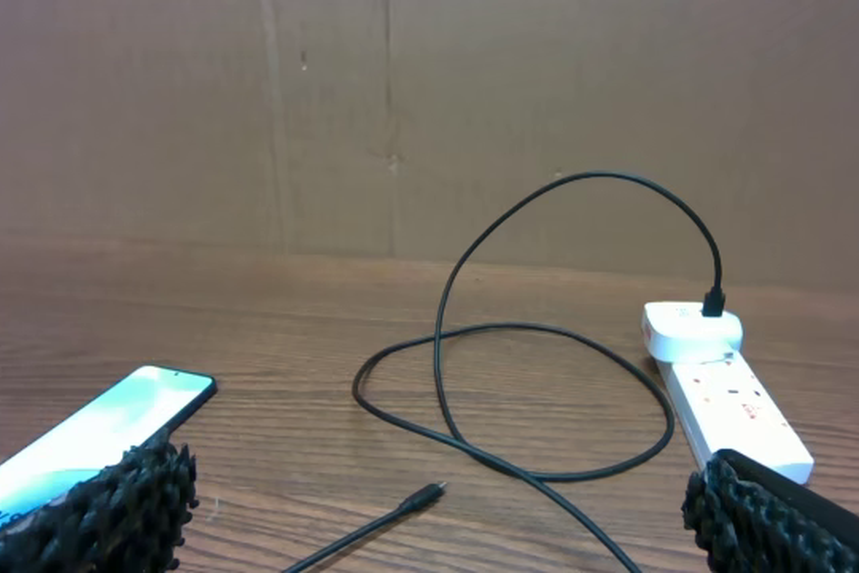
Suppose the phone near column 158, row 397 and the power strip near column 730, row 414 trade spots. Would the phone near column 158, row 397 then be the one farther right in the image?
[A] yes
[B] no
A
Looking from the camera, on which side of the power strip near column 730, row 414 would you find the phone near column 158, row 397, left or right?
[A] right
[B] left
B
